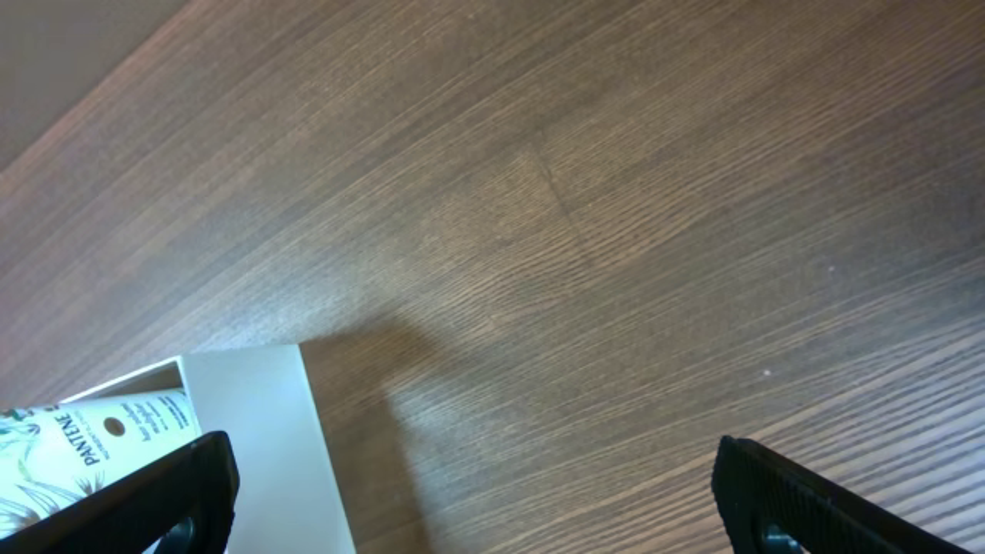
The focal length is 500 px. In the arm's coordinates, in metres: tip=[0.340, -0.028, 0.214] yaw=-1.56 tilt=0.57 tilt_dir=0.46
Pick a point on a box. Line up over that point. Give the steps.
Box: at (248, 390)
Where the gripper would land: (586, 361)
Gap right in the image: about -0.205 m
Gap up in the image: about -0.021 m
Image right, in the arm's axes = (cos(yaw), sin(yaw)) = (cos(-1.56), sin(-1.56)) = (0.011, -1.000)
Image up, in the arm's axes = (-sin(yaw), cos(yaw)) = (1.000, 0.011)
Move = gap right * image right + gap up * image up = -0.205 * (0.011, -1.000) + (-0.021) * (1.000, 0.011) = (-0.023, 0.205) m
New position = tip + move = (0.340, -0.028) + (-0.023, 0.205) = (0.317, 0.177) m
Length of the move = sqrt((-0.023)^2 + 0.205^2) = 0.206 m
Lined up before the move (within 0.02 m)? 0.206 >= 0.02, so no
